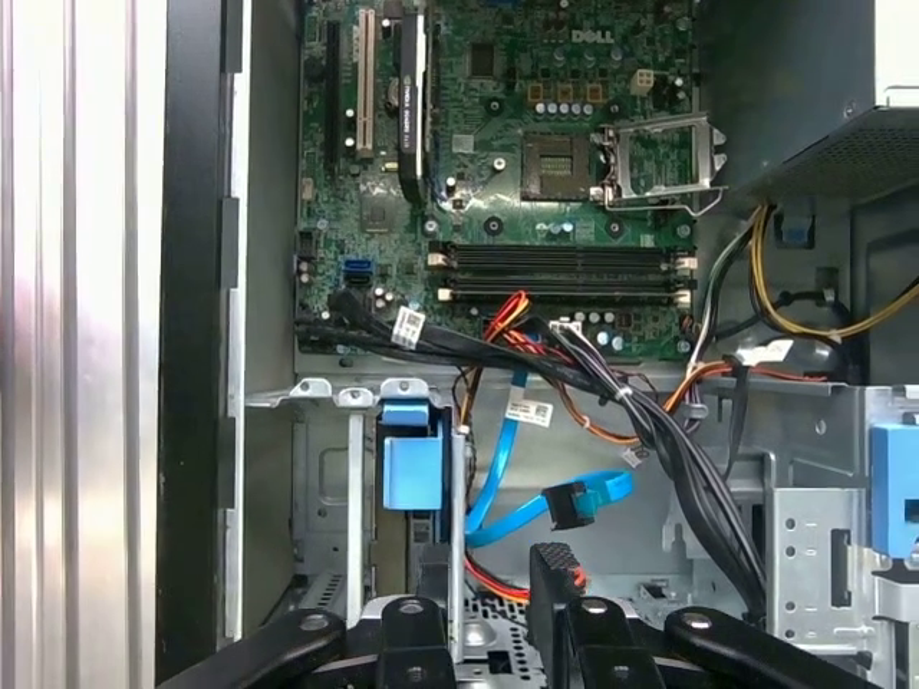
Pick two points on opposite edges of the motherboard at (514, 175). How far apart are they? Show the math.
Actual size ≈ 24.1 cm
Edges: (300, 169), (692, 181)
Size in the image = sqrt((692 - 300)^2 + (181 - 169)^2) = 392 px
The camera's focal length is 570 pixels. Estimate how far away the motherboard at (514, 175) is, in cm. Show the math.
Depth = focal length * actual size / size in the image = 570 * 24.1 / 392 = 35.0 cm
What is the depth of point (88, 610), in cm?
36.4
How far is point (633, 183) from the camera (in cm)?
35.2
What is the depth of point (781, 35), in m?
0.28
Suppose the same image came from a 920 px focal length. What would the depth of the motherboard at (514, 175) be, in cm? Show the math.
Depth = focal length * actual size / size in the image = 920 * 24.1 / 392 = 56.6 cm
